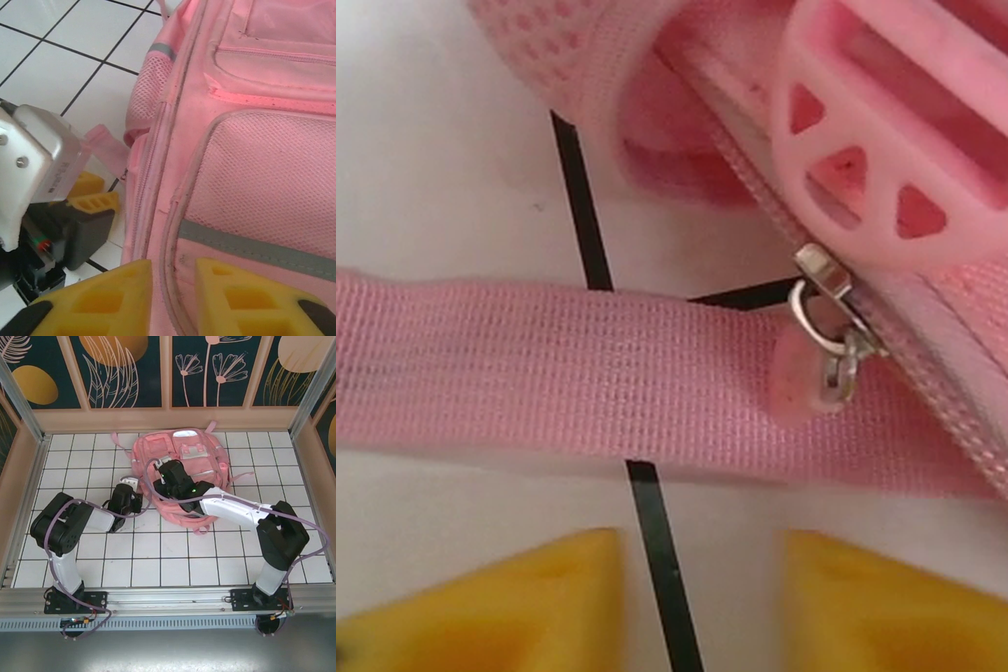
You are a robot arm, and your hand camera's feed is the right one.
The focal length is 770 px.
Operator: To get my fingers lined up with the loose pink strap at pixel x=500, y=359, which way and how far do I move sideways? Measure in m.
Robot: 0.030 metres left, approximately.
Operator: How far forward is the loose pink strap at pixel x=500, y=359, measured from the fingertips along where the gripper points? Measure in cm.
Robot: 2.8 centimetres or so.
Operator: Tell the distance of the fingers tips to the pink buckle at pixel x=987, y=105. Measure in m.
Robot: 0.062 metres.
